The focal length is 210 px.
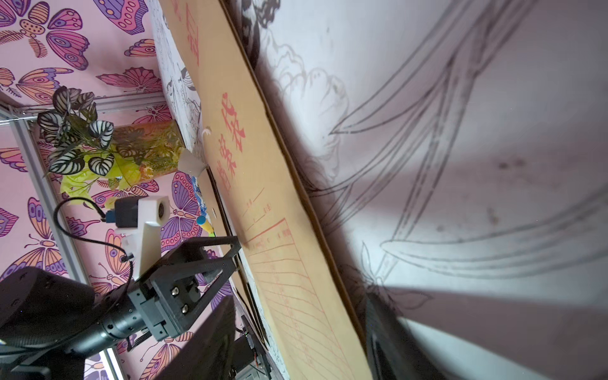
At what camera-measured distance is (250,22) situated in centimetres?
11.5

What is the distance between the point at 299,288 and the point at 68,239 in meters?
0.845

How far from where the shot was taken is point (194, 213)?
823mm

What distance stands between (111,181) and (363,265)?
2.286ft

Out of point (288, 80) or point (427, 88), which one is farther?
point (288, 80)

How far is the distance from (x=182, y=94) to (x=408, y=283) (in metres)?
0.433

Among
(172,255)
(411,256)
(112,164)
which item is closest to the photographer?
(411,256)

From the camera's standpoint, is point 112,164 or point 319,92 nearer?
point 319,92

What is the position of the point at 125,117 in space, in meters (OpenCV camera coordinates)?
(-0.606, -0.223, 0.747)

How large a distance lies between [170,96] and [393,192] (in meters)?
0.678

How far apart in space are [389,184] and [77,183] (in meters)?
0.678

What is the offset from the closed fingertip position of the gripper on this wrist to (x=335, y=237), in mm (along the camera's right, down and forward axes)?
(18, -26, 13)

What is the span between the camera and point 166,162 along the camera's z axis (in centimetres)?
62.6

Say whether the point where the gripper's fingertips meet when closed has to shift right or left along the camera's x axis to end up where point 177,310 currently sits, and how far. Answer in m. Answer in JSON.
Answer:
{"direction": "left", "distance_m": 0.128}

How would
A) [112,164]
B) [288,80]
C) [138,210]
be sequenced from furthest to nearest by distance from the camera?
[112,164] → [138,210] → [288,80]

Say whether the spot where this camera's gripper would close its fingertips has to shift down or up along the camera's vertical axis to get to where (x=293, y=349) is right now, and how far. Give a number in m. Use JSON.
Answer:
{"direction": "down", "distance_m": 0.118}

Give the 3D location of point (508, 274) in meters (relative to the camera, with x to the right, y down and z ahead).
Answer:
(0.050, 0.020, 0.051)

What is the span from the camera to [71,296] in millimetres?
217

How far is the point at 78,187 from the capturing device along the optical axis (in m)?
0.491

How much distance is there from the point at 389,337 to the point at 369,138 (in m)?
0.065

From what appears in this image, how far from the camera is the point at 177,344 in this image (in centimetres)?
76.2

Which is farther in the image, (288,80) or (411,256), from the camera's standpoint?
(288,80)

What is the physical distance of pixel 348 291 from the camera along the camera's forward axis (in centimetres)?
11.2

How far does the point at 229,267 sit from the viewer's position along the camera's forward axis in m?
0.250

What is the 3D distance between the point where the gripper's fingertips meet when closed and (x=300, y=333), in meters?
0.123

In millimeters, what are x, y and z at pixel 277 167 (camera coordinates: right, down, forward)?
(-12, -10, 124)

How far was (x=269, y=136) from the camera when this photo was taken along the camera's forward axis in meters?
0.120
